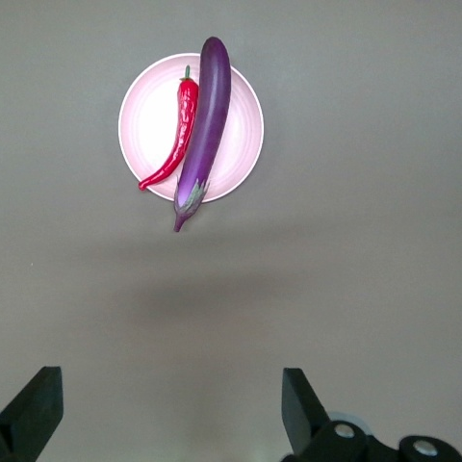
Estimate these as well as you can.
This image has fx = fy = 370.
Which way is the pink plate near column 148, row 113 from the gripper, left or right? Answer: Left.
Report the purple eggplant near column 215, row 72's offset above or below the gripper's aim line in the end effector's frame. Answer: Up: 9.1 inches.
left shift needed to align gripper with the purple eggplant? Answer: No.
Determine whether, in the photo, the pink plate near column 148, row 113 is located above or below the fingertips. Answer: Above.
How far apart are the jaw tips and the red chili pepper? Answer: 16.1 inches.
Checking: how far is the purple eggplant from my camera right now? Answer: 17.4 inches.
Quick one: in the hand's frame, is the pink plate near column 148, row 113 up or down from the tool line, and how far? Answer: Up: 7.9 inches.
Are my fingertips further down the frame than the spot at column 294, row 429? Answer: No.
